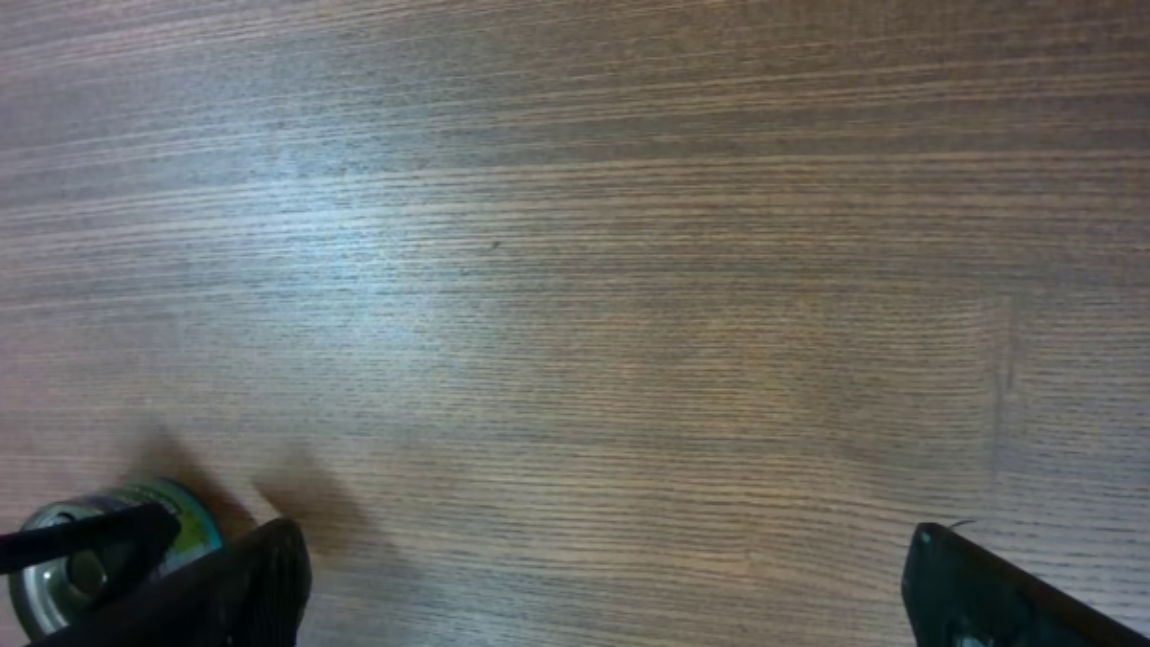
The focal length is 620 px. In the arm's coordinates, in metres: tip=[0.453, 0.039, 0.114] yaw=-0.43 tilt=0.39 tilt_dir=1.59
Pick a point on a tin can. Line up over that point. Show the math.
Tin can: pixel (52, 586)
Where the gripper would land: (670, 395)
Error right in the picture ≈ -0.232 m
Error up in the picture ≈ -0.078 m
Picture right, in the arm's axes = (cos(yaw), sin(yaw)) = (cos(-0.43), sin(-0.43)) = (0.909, -0.417)
Picture up, in the arm's axes = (-sin(yaw), cos(yaw)) = (0.417, 0.909)
Move = error right × picture right + error up × picture up = -0.232 × (0.909, -0.417) + (-0.078) × (0.417, 0.909) = (-0.243, 0.026) m
Goal = tip + move = (0.453, 0.039) + (-0.243, 0.026) = (0.210, 0.065) m
Length of the move = √((-0.243)² + 0.026²) = 0.244 m
Lined up already (within 0.02 m)? 0.244 ≥ 0.02, so no
